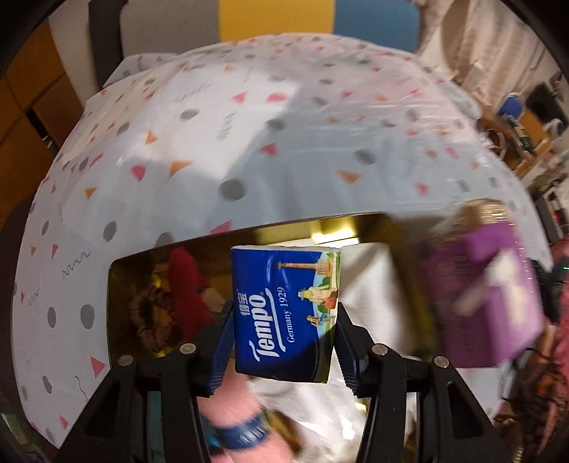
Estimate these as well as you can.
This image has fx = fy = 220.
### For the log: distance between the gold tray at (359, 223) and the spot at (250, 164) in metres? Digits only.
0.158

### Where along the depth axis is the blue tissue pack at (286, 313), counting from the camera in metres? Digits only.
0.091

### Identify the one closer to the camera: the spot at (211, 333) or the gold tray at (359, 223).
spot at (211, 333)

